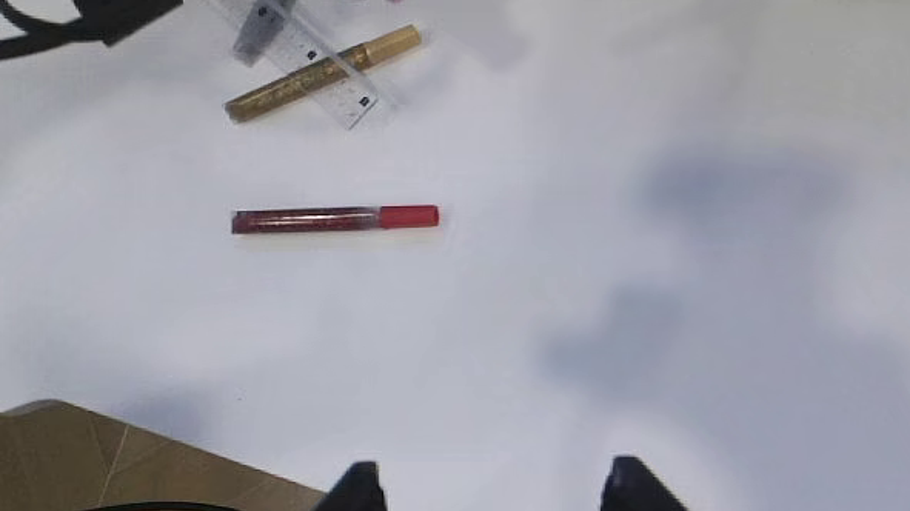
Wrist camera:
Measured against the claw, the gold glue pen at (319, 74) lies left.
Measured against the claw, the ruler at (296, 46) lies left.
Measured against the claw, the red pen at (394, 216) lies left.
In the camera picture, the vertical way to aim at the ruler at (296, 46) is up.
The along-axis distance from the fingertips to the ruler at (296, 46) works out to 0.410 m.
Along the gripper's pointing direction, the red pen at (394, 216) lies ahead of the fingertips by 0.322 m.
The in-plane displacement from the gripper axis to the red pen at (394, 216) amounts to 0.048 m left and 0.051 m down.
